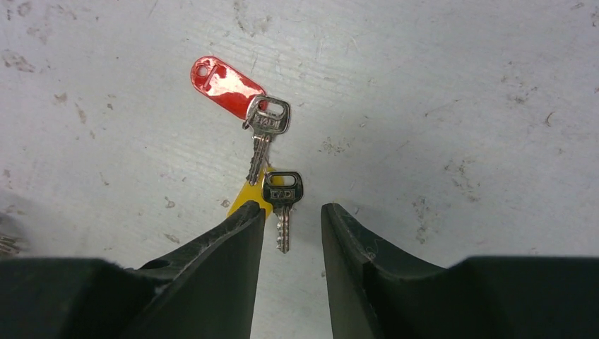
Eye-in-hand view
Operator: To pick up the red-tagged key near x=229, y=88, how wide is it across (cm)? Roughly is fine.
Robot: 2 centimetres
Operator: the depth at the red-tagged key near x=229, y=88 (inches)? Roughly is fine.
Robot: 7 inches
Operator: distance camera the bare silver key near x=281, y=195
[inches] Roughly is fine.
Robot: 7 inches
